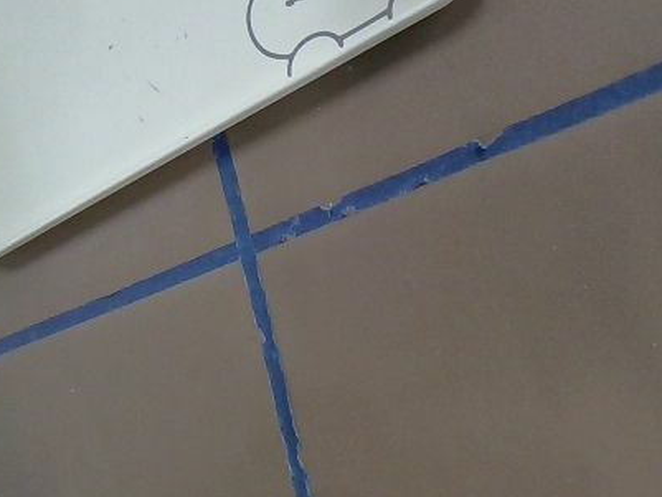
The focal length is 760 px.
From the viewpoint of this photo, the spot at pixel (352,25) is 0.348 m away.
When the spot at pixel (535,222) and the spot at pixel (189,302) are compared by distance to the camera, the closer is the spot at pixel (535,222).
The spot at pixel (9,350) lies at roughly 0.471 m from the camera.
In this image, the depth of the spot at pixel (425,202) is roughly 0.328 m.
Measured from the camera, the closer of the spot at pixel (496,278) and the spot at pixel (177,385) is the spot at pixel (496,278).
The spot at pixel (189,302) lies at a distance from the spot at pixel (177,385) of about 0.044 m.
